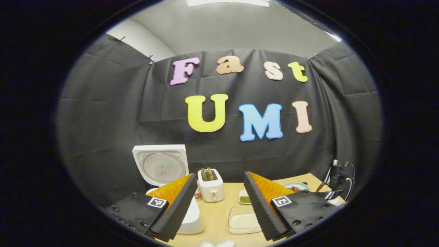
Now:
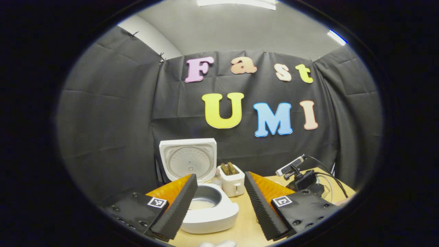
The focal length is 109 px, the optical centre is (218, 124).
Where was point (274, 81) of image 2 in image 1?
[263, 80]
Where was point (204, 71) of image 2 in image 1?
[189, 73]
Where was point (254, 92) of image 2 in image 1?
[240, 93]
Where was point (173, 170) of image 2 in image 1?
[149, 174]
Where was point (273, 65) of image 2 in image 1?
[263, 63]
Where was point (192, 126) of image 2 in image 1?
[176, 129]
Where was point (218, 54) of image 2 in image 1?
[204, 54]
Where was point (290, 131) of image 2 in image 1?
[280, 134]
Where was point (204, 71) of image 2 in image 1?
[189, 72]
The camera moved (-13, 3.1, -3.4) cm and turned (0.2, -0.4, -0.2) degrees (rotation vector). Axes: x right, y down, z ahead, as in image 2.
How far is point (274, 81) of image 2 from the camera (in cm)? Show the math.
In image 1: (263, 80)
Lens distortion: too large to triangulate
Depth: about 88.2 cm
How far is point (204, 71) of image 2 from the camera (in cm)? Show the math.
In image 1: (189, 72)
Lens distortion: too large to triangulate
Depth: about 94.9 cm
